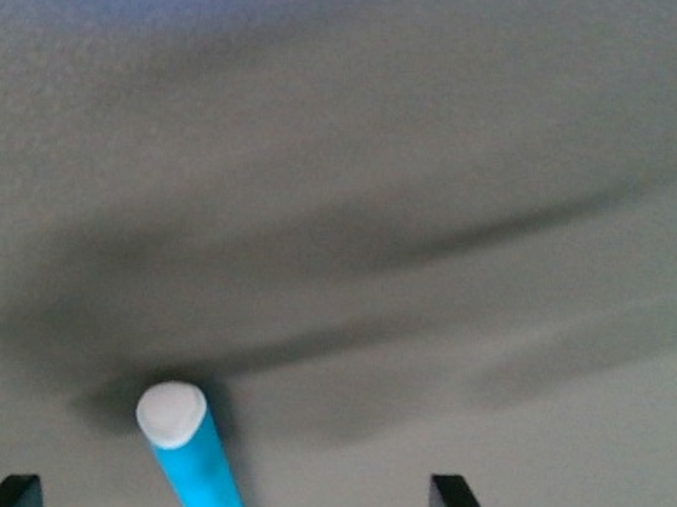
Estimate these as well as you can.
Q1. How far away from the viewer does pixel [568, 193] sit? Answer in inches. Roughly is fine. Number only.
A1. 5

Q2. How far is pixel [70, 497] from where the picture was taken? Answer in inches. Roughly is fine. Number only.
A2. 7

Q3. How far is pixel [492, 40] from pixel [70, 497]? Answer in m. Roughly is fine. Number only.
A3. 0.17

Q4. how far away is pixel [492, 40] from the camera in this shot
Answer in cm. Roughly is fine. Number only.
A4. 9

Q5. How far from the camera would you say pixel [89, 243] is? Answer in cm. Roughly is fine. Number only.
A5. 11

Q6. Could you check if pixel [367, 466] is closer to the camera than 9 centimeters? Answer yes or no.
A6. no

